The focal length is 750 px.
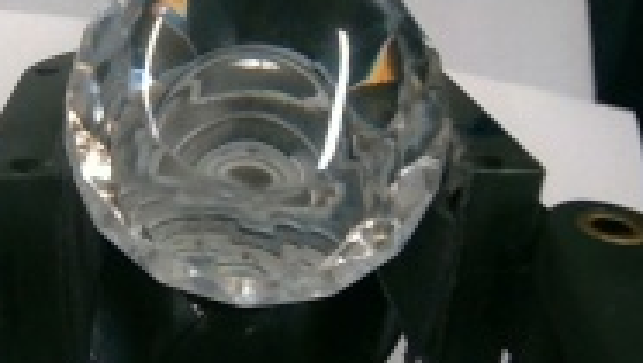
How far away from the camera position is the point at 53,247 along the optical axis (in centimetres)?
7.1

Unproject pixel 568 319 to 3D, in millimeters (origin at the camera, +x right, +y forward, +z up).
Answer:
(20, 66, -11)

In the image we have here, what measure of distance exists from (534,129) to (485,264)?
98 mm

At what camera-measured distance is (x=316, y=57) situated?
0.247ft

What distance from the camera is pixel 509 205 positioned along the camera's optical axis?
2.95 inches

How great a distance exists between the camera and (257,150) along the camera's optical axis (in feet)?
0.25

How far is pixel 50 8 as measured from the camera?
15.8 cm

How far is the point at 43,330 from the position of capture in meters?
0.07

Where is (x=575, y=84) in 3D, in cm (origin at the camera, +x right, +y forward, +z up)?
(5.4, 17.5, 2.1)

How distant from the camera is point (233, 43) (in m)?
0.07

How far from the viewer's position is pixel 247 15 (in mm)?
74

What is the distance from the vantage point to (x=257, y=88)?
0.246 ft

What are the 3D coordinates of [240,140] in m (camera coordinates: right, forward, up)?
(-0.008, 0.075, 0.004)
